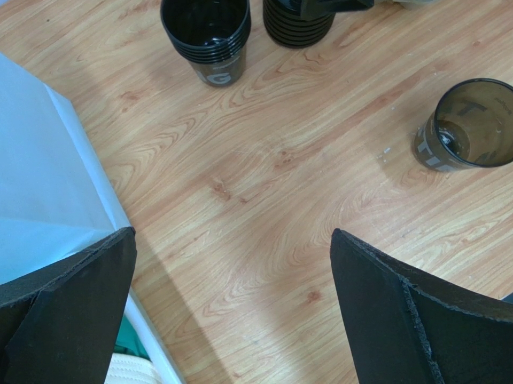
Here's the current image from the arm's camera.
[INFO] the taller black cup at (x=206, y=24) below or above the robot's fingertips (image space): above
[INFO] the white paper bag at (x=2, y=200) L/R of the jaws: left
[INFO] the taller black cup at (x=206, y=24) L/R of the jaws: left
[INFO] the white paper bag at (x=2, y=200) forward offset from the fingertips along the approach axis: 6 centimeters
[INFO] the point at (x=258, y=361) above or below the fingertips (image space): below
